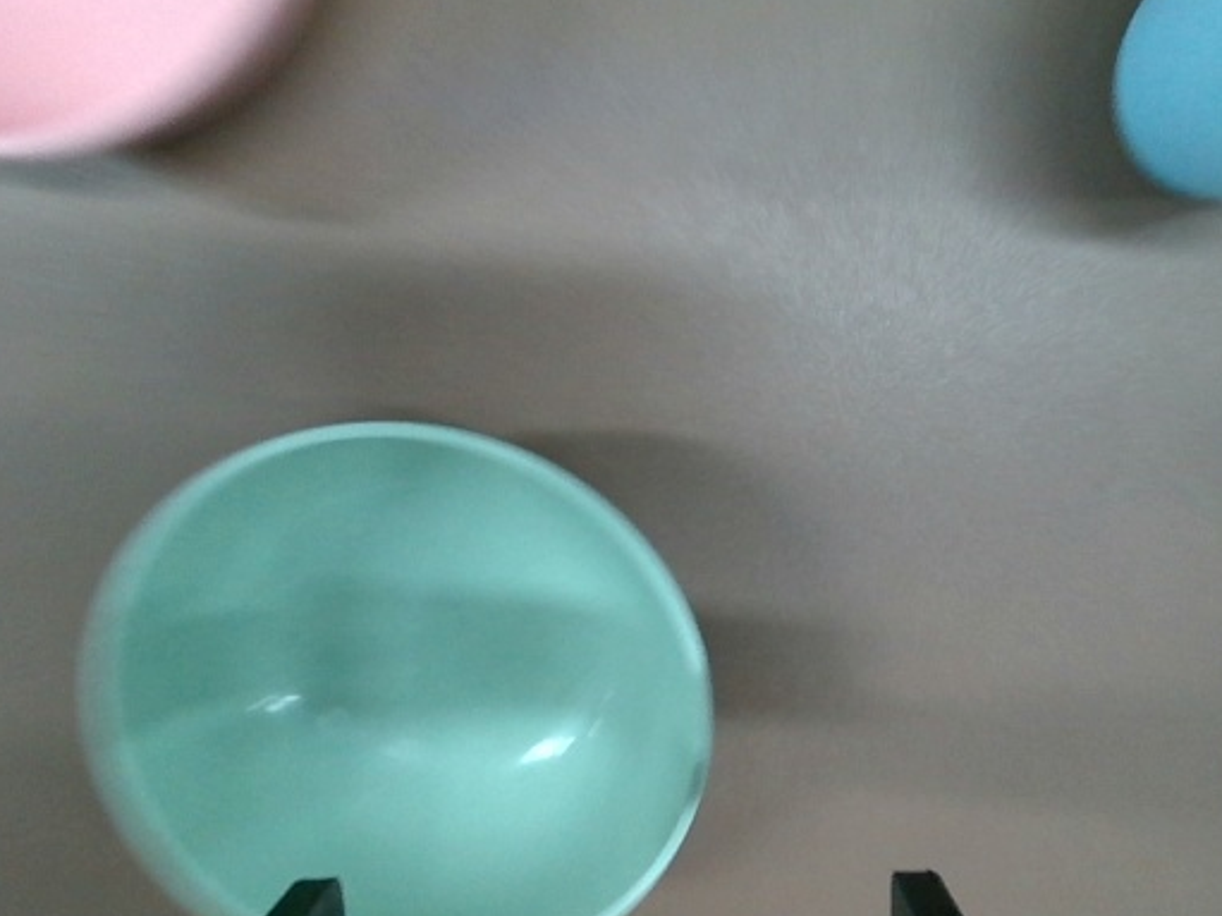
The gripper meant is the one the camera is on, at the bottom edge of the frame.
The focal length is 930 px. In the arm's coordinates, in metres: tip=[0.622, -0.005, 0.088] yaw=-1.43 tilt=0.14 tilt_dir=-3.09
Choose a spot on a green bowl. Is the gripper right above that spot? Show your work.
Green bowl: at (393, 663)
Where the gripper would land: (642, 692)
Gap right in the image ≈ -0.069 m
Gap up in the image ≈ 0.006 m
Image right, in the arm's axes = (cos(yaw), sin(yaw)) = (cos(-1.43), sin(-1.43)) = (0.140, -0.990)
Image up, in the arm's axes = (-sin(yaw), cos(yaw)) = (0.990, 0.140)
Move = gap right × image right + gap up × image up = -0.069 × (0.140, -0.990) + 0.006 × (0.990, 0.140) = (-0.004, 0.069) m
New position = tip + move = (0.622, -0.005) + (-0.004, 0.069) = (0.618, 0.064) m
Distance to move = √((-0.004)² + 0.069²) = 0.069 m
Lined up (within 0.02 m)? 0.069 ≥ 0.02, so no
